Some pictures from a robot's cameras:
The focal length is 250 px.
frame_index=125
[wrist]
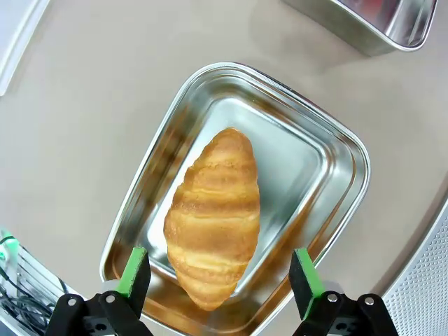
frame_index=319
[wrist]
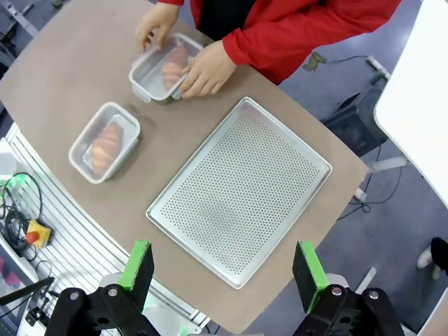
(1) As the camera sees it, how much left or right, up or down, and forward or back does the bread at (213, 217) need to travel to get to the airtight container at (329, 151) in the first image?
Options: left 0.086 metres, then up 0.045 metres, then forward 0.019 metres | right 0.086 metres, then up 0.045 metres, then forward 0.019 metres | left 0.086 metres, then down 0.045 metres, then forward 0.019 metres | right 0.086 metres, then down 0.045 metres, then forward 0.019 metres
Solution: right 0.086 metres, then up 0.045 metres, then forward 0.019 metres
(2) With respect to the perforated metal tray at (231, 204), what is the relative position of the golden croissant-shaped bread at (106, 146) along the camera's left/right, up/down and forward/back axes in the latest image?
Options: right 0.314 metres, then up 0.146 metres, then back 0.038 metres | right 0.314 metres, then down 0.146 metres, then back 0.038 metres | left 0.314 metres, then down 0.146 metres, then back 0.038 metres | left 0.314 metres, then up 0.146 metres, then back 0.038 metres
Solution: left 0.314 metres, then up 0.146 metres, then back 0.038 metres
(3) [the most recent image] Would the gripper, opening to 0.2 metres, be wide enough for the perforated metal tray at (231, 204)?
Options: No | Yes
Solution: No
